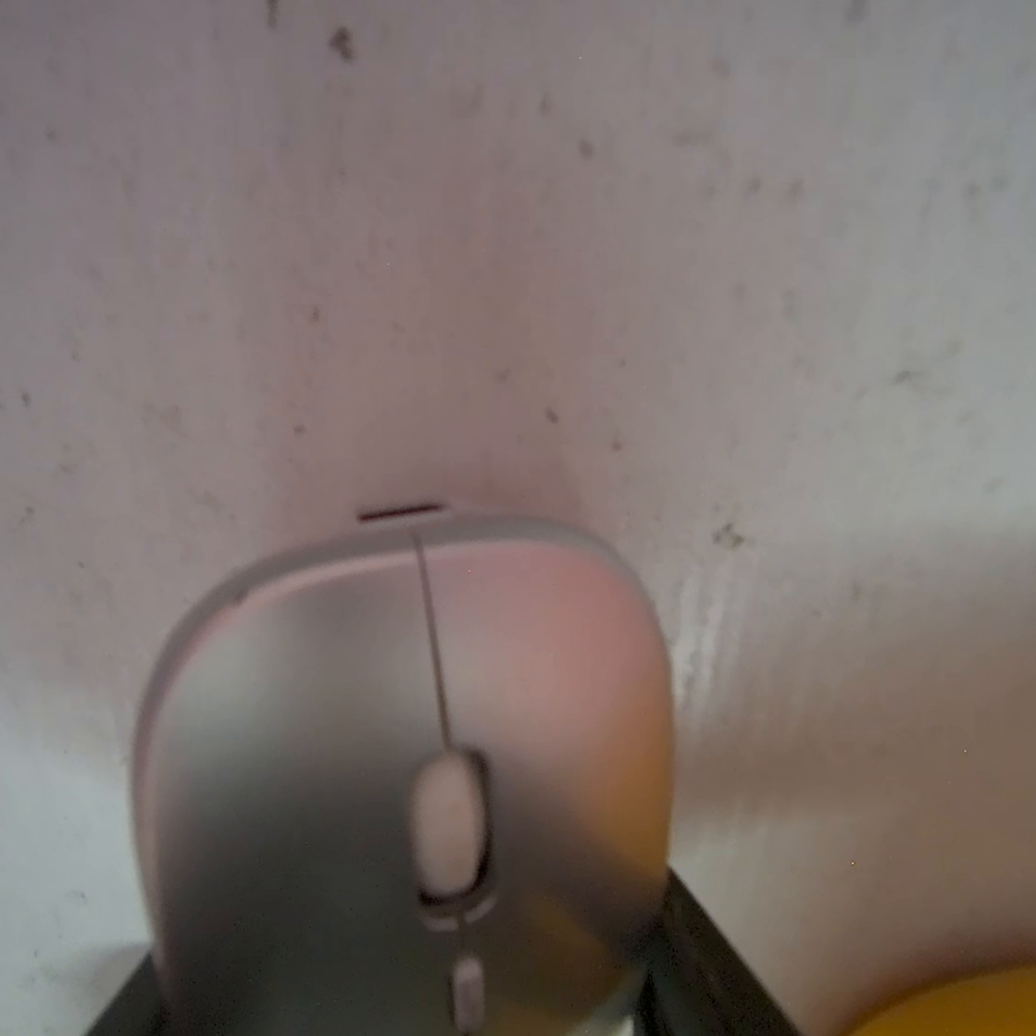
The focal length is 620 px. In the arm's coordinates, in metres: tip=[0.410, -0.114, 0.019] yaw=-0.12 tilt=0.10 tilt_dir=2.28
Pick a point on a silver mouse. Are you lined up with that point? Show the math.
Silver mouse: pixel (469, 928)
Going straight down, the gripper lands at: (445, 897)
Offset right in the image ≈ 0.004 m
Offset up in the image ≈ 0.020 m (measured in the arm's xy plane; from this camera angle, the point appears below the landing spot)
Image right, in the arm's axes = (cos(yaw), sin(yaw)) = (cos(-0.12), sin(-0.12)) = (0.993, -0.120)
Image up, in the arm's axes = (-sin(yaw), cos(yaw)) = (0.120, 0.993)
Move = offset right × image right + offset up × image up = 0.004 × (0.993, -0.120) + 0.020 × (0.120, 0.993) = (0.006, 0.019) m
Target = tip + move = (0.410, -0.114) + (0.006, 0.019) = (0.416, -0.095) m
Length of the move = √(0.006² + 0.019²) = 0.01992 m
Lined up (within 0.02 m)? 0.01992 < 0.02, so yes
